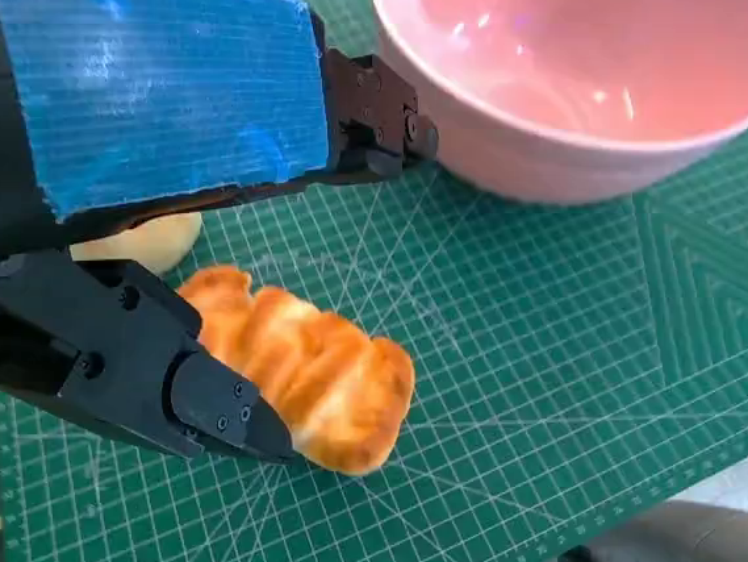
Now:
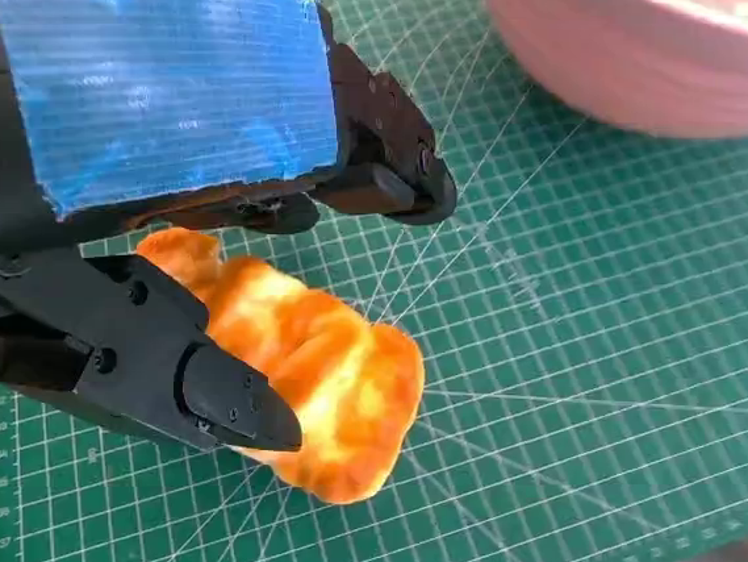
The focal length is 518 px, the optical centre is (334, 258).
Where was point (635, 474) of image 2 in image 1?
[541, 478]
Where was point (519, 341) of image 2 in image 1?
[445, 377]
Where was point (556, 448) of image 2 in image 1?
[478, 463]
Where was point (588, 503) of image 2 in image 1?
[506, 506]
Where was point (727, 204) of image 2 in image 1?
[601, 250]
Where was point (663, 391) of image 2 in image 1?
[559, 408]
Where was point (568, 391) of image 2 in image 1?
[485, 416]
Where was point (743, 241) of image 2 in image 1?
[615, 279]
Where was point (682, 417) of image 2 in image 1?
[576, 428]
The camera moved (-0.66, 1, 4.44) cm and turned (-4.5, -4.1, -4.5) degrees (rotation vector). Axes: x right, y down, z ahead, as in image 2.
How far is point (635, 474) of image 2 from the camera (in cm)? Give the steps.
Same point in image 1: (541, 478)
Lens distortion: small
Without the rotation = (541, 478) rotated by (4.5, 4.1, 4.5) degrees = (561, 454)
Parallax in x = 561 - 635 = -74 px
Pixels from centre = 561 - 334 = 227 px
Depth = (focal length * move right - pixels from centre * move ahead) / parallax = (518 * (-0.66) - 227 * 4.44) / (-74) = (-341.88 - 1007.88) / (-74) = -1349.76 / (-74) = 18.2 cm
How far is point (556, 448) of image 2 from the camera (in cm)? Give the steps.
Same point in image 1: (478, 463)
Lens distortion: small
Without the rotation = (478, 463) rotated by (4.5, 4.1, 4.5) degrees = (499, 433)
Parallax in x = 499 - 556 = -57 px
Pixels from centre = 499 - 334 = 165 px
Depth = (focal length * move right - pixels from centre * move ahead) / parallax = (518 * (-0.66) - 165 * 4.44) / (-57) = (-341.88 - 732.6) / (-57) = -1074.48 / (-57) = 18.9 cm
